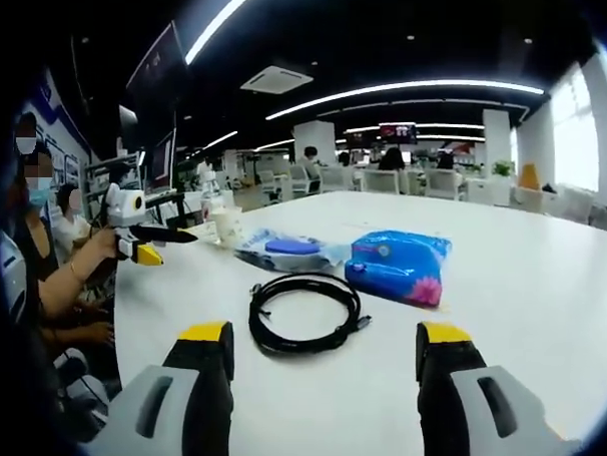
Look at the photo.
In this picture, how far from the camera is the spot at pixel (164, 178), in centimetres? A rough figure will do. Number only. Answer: 75
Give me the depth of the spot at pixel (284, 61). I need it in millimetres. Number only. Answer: 2644
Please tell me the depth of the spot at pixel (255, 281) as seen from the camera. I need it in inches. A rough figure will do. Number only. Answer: 12
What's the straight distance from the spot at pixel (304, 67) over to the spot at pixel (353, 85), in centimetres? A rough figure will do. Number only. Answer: 122
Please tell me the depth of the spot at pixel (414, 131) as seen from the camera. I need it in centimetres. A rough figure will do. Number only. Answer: 277
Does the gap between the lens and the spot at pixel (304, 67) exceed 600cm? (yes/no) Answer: no
